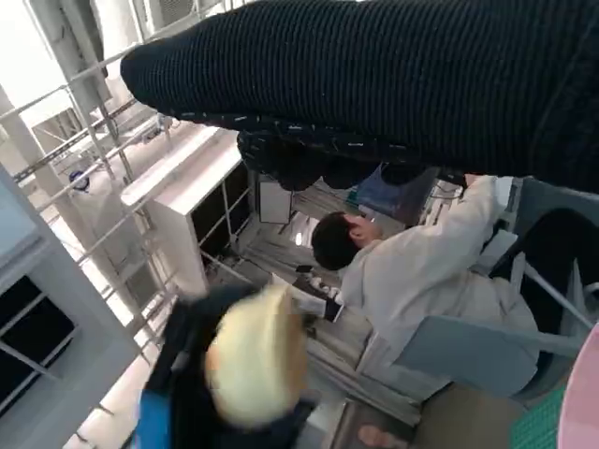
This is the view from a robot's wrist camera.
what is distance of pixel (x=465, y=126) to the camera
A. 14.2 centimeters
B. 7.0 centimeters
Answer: B
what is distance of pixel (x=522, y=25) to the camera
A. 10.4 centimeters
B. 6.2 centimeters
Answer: B
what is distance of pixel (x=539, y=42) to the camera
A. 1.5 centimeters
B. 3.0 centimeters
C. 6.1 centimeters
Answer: C
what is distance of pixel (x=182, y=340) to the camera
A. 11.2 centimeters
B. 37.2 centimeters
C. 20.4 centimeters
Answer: C
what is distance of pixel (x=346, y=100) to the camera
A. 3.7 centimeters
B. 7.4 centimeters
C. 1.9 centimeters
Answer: B
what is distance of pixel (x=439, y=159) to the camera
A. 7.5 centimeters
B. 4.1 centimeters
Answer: A
